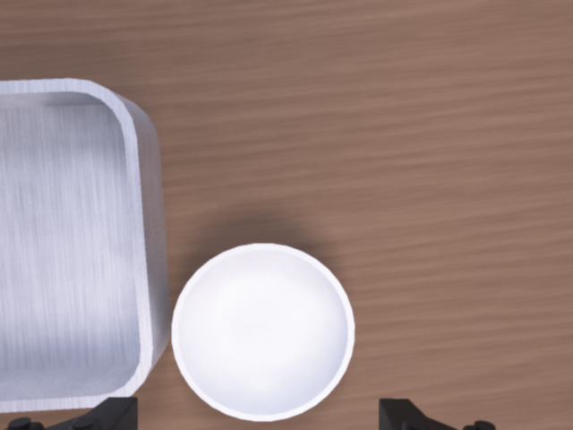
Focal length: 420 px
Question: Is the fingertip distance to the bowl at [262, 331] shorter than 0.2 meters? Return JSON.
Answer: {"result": true}

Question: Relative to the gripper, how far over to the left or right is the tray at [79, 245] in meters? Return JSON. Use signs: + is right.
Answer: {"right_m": -0.101}

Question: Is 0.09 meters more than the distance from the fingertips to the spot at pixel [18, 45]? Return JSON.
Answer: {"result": false}

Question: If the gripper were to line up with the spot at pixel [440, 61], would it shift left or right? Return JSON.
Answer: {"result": "right"}

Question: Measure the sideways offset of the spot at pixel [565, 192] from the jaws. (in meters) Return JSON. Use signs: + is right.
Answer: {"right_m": 0.157}

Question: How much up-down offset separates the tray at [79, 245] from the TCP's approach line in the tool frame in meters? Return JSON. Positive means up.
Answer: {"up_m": 0.042}

